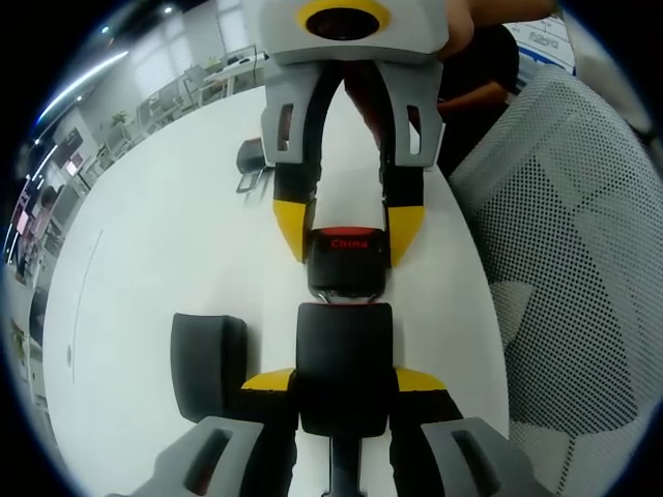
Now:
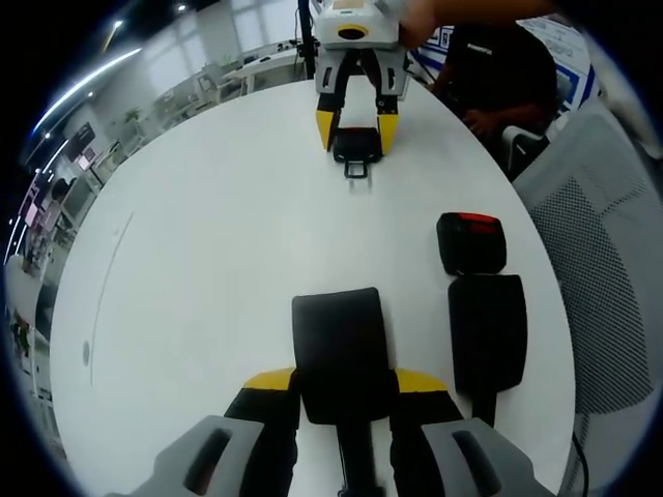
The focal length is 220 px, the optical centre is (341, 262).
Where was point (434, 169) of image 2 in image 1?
[341, 173]
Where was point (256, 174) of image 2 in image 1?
[183, 195]
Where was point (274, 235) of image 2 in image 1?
[181, 255]
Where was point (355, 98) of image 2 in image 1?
hidden
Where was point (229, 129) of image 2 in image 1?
[179, 146]
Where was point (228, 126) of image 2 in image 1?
[180, 143]
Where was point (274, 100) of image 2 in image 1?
[223, 112]
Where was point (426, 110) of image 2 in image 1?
hidden
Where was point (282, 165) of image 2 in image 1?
[203, 185]
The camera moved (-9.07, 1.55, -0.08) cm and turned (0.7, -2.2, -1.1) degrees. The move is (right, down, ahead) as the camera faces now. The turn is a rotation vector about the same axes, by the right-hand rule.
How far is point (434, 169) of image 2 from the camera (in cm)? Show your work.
Match in image 1: (341, 173)
Lens distortion: too large to triangulate
Depth by eye ≈ 20.6 cm
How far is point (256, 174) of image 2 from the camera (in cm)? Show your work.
Match in image 1: (183, 195)
Lens distortion: too large to triangulate
Depth by eye ≈ 22.3 cm
